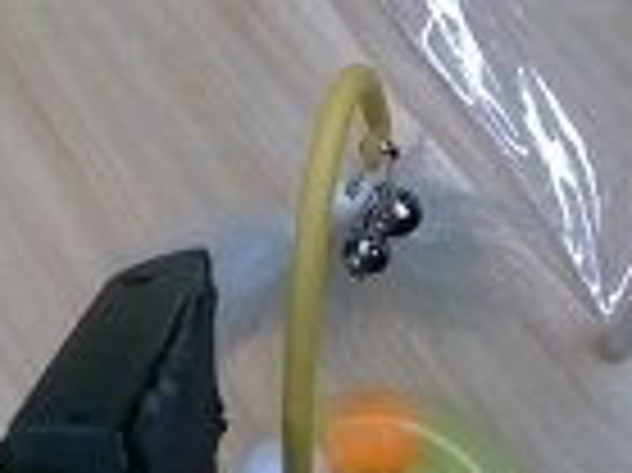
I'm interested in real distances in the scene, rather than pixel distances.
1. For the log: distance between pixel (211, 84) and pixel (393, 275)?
about 8.9 cm
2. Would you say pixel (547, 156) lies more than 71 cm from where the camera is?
no
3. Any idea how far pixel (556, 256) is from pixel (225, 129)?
about 11.7 cm
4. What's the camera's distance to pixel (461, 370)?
about 31.1 cm
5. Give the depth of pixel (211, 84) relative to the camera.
about 33.5 cm
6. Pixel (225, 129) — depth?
about 33.1 cm
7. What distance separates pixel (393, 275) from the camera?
about 31.8 cm
